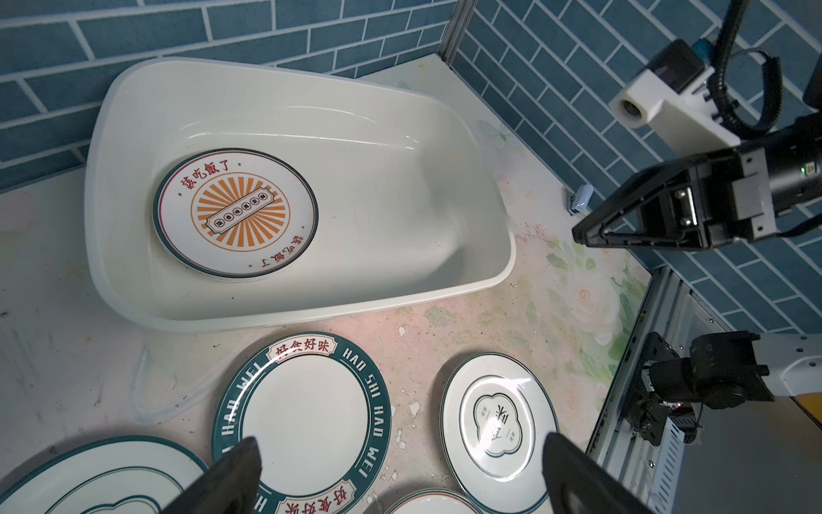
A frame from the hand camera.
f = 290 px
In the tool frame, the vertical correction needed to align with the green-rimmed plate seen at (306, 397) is 16.9 cm down.
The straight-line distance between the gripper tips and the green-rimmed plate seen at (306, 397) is 26.6 cm.
